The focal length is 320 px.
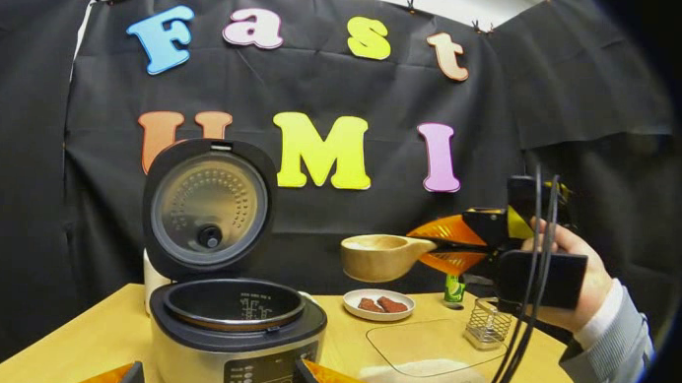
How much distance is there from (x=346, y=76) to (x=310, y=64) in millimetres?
144

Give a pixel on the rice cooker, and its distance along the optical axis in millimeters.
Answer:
(233, 351), 264 millimeters

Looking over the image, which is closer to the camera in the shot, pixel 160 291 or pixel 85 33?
pixel 160 291

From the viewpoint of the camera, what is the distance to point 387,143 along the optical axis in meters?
1.195

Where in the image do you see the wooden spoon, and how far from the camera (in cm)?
[380,256], 31.4 cm

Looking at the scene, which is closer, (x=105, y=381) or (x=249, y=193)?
(x=105, y=381)

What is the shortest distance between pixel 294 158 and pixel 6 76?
1.049 meters

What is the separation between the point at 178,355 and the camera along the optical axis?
25.7 cm

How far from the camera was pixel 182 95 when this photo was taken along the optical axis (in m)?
0.968

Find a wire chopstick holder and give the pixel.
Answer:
(489, 324)

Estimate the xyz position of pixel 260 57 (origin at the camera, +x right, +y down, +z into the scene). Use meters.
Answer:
(-0.257, -0.585, 1.072)

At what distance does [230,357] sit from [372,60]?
4.123 ft

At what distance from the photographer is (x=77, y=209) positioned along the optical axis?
760 millimetres

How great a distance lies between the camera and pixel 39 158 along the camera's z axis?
2.084 feet

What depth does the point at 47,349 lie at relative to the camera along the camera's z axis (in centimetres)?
28.4

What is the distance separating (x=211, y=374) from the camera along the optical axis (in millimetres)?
254

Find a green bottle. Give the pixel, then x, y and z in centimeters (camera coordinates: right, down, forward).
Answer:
[451,289], at (35.3, 30.7, 86.4)

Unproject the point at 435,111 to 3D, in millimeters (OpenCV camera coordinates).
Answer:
(414, -375, 1242)

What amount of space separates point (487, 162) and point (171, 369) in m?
1.340

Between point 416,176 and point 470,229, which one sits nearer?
point 470,229

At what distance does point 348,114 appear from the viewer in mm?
1175
